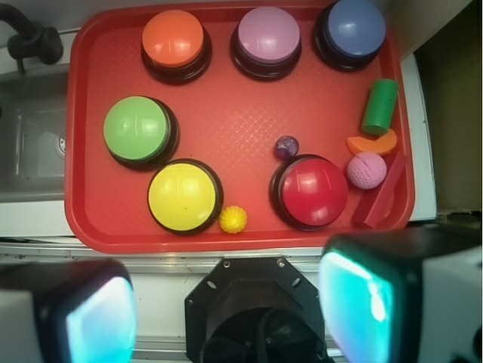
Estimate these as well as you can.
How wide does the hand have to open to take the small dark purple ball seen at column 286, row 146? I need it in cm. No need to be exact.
3 centimetres
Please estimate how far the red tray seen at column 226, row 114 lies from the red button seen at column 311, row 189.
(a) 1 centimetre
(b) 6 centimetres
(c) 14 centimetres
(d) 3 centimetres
c
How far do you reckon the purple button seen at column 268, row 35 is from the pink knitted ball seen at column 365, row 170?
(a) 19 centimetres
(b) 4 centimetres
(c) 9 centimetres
a
